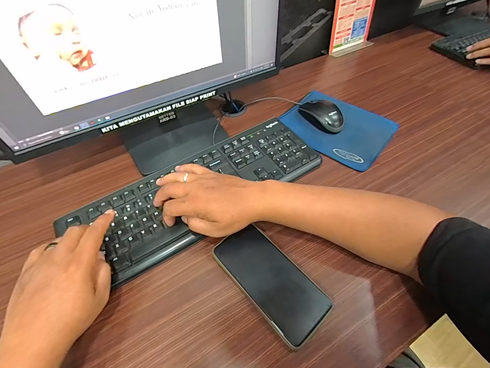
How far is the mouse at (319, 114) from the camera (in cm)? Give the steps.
Edge pixels: (303, 103), (339, 132)
Actual size parallel to the image plane: about 9.9 cm
Apparent size = sqrt((339 - 303)^2 + (132 - 103)^2) = 46 px
Focal length: about 250 px
Distance = focal length * actual size / apparent size = 250 * 9.9 / 46 = 53.8 cm
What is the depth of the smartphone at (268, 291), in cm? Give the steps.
Edge pixels: (225, 238), (316, 328)
Actual size parallel to the image plane: about 17.6 cm
Apparent size = sqrt((316 - 225)^2 + (328 - 238)^2) = 128 px
Distance = focal length * actual size / apparent size = 250 * 17.6 / 128 = 34.4 cm
